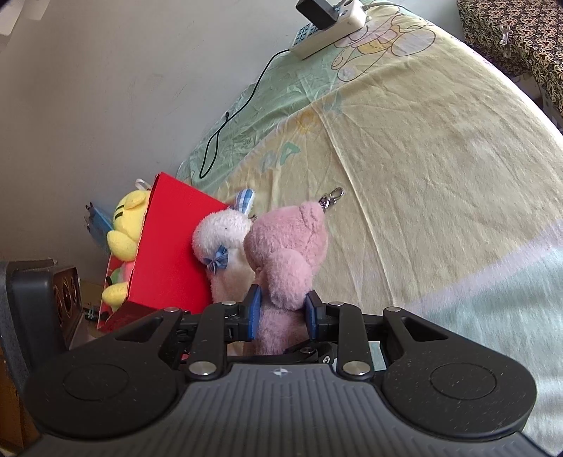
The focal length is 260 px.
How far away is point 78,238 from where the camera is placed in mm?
1159

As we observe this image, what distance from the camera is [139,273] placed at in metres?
0.255

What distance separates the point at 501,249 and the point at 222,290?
0.855ft

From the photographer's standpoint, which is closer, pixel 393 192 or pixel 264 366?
pixel 264 366

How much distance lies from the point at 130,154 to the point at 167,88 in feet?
0.963

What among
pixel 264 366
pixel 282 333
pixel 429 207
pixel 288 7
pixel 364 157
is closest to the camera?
pixel 264 366

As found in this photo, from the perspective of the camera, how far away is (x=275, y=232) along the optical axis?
0.163m

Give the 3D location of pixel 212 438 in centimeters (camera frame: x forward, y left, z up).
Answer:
(3.5, 1.2, -3.8)

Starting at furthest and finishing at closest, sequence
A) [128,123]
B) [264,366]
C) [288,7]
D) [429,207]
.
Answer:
[128,123], [288,7], [429,207], [264,366]

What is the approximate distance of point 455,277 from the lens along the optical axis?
0.141 metres

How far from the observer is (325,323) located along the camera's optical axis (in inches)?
3.78

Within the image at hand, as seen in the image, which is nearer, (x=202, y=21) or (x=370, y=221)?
(x=370, y=221)

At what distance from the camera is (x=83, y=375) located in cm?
4.2

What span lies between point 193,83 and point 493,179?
688 mm

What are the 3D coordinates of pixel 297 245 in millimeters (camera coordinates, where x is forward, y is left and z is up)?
(157, -9, -10)

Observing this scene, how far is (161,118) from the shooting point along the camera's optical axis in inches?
26.19

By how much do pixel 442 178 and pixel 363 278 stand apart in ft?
0.331

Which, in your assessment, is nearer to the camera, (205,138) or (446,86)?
(446,86)

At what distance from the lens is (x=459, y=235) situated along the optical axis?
14.8 centimetres

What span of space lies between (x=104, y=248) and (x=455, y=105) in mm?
1347

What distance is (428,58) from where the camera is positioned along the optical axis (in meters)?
0.210

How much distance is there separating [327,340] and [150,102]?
2.512 ft

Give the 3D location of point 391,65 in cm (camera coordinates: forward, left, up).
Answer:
(24.9, -13.0, 19.4)
